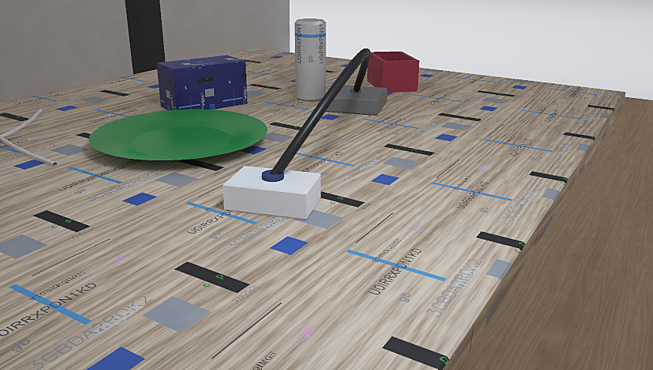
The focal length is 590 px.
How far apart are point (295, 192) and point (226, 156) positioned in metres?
0.21

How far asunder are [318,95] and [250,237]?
516 millimetres

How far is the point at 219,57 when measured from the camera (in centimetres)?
99.9

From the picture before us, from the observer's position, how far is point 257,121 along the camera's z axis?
84.3 centimetres

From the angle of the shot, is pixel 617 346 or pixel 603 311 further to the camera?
pixel 603 311

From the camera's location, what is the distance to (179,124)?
86.2 cm

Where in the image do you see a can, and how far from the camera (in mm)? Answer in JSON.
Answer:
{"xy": [310, 59], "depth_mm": 989}

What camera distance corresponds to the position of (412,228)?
56.6 cm

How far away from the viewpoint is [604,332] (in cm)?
183.8

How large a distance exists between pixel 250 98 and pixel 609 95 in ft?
2.15

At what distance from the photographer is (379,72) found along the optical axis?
109.6cm

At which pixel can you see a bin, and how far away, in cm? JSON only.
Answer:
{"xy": [393, 71], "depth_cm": 107.6}

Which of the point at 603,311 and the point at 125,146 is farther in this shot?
the point at 603,311

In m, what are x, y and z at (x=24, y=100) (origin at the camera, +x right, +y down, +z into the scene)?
(-0.516, -0.144, 1.008)

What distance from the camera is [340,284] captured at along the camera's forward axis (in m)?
0.47

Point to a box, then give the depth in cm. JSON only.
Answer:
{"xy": [202, 83], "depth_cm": 94.1}

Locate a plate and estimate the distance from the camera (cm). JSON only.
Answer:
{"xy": [178, 134], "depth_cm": 82.4}

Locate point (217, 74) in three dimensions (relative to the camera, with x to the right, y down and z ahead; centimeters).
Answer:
(-17.5, -17.8, 95.1)

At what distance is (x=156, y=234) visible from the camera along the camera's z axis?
548mm

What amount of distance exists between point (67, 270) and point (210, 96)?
20.32 inches
